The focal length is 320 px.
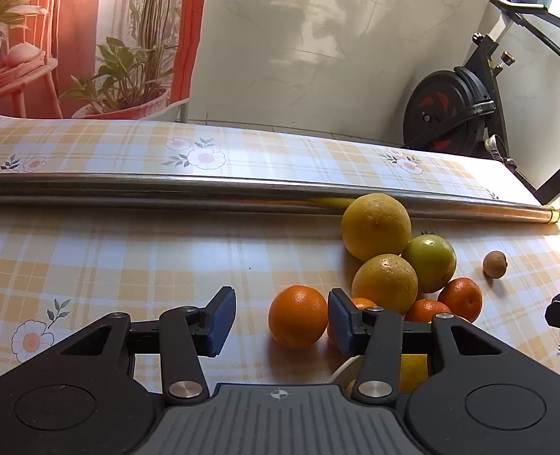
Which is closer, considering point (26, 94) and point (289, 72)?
point (26, 94)

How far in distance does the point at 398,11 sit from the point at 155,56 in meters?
1.03

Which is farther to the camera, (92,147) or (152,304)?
(92,147)

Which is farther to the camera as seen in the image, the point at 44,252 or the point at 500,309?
the point at 500,309

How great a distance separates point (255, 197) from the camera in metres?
0.26

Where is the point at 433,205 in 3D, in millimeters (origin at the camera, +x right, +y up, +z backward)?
(160, 22, -308)

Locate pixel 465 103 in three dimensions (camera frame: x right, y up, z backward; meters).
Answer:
(0.707, 0.467, -1.013)

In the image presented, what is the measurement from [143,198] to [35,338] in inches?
5.16

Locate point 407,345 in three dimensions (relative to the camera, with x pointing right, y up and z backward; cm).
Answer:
(4.0, -3.8, -9.2)

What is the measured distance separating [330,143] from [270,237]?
20.6cm

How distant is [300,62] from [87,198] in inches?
48.62

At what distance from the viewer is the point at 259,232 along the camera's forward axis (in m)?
0.25

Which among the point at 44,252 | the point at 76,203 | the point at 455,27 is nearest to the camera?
the point at 44,252

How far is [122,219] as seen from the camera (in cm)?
22.8

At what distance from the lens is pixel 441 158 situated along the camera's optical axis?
46.9cm

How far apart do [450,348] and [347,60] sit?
142.8 cm

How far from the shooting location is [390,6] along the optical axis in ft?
3.55

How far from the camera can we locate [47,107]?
0.59 metres

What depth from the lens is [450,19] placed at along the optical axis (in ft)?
3.67

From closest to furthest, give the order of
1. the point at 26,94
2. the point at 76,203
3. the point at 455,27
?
the point at 76,203
the point at 26,94
the point at 455,27

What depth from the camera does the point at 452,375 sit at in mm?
60

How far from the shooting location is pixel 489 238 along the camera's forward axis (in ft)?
1.08

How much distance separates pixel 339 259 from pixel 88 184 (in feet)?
0.68
